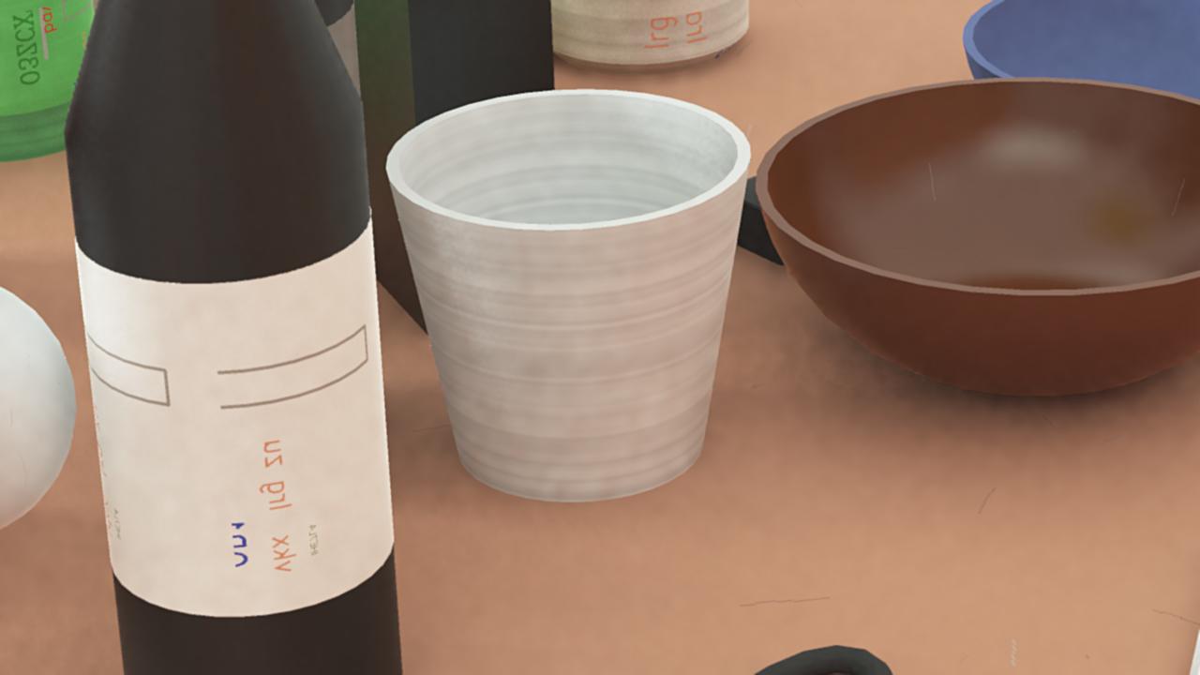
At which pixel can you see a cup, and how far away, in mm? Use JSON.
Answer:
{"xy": [574, 307], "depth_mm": 794}

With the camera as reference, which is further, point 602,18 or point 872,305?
point 602,18

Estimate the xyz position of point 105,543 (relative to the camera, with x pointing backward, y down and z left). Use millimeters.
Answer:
(-816, 49, 118)

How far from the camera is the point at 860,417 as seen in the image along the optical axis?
86.1 centimetres

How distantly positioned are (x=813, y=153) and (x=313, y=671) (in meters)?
0.262

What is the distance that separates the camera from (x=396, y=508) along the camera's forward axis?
827mm

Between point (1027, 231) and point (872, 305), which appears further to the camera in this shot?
point (1027, 231)

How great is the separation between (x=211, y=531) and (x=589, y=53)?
411mm

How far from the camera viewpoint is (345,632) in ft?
2.341

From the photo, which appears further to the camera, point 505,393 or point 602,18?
point 602,18

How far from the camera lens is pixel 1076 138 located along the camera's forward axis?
93.7cm

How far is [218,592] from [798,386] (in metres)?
0.223

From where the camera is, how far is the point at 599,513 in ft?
2.693

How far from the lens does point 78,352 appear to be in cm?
91.2

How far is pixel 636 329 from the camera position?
801 mm

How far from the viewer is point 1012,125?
3.084 feet

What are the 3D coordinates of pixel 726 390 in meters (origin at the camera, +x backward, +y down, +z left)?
(-0.878, 0.014, -0.032)

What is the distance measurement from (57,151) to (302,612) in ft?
1.207
